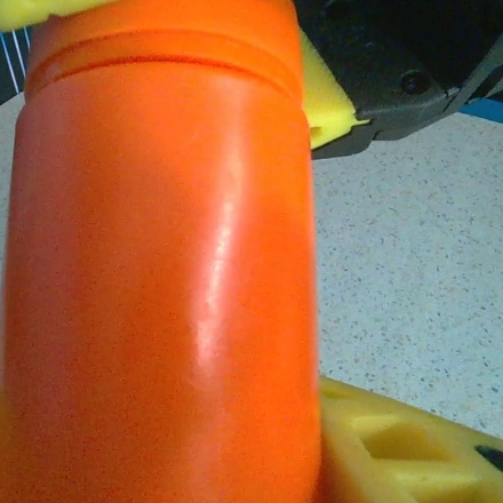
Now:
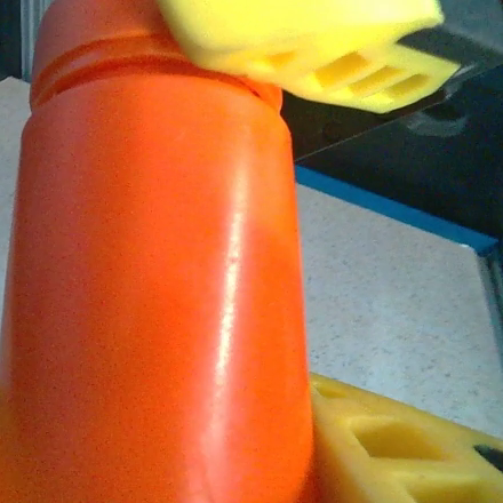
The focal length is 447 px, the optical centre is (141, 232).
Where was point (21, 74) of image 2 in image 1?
hidden
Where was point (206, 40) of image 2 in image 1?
moved
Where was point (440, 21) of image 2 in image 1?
out of view
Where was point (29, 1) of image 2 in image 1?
out of view
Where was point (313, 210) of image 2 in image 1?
[476, 141]
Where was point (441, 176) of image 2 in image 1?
out of view
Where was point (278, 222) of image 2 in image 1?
moved
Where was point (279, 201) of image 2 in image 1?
moved
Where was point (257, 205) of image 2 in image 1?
moved
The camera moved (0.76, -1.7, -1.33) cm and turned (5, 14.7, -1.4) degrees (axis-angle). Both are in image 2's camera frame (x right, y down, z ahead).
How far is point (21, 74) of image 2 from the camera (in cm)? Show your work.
Match in image 1: hidden, so can't triangulate
Estimated depth ~ 72.4 cm
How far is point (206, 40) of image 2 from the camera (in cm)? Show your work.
Match in image 1: it moved, so can't triangulate
Estimated depth ~ 6.3 cm
